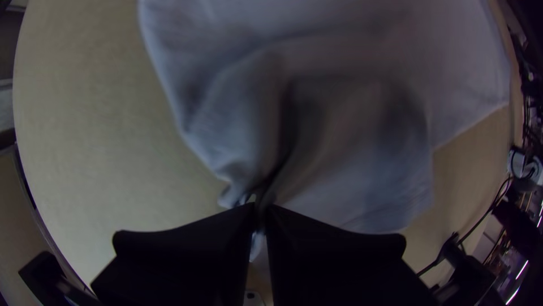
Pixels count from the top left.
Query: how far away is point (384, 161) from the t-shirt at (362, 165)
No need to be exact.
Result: It comes to 0.02 m.
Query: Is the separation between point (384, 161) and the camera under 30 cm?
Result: yes
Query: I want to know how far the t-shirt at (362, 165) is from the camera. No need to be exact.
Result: I'd estimate 0.13 m.
